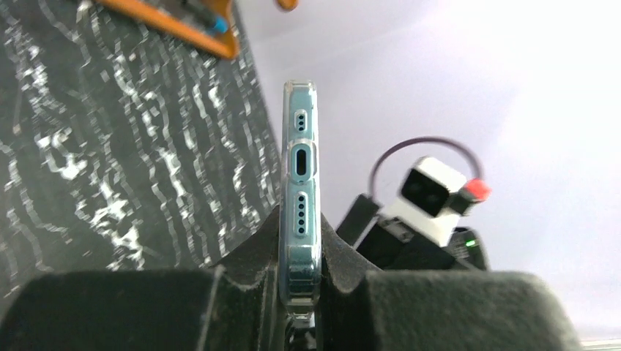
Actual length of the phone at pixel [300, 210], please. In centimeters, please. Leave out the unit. 8.0
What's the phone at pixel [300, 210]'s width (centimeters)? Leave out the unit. 1.2
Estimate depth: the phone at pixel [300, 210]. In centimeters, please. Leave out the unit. 9.4
